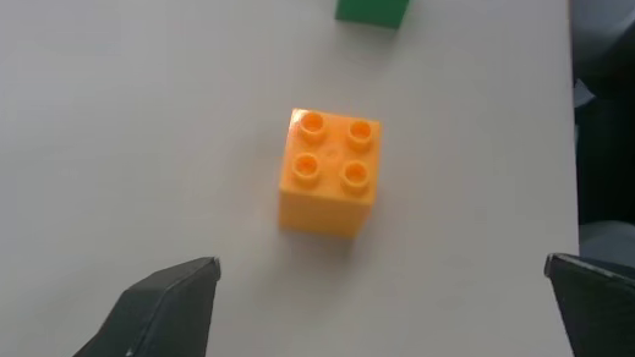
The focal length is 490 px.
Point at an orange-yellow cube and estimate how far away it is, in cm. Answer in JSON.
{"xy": [332, 152], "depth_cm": 16.0}
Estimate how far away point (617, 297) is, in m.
0.077
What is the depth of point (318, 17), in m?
0.217
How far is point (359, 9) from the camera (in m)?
0.212
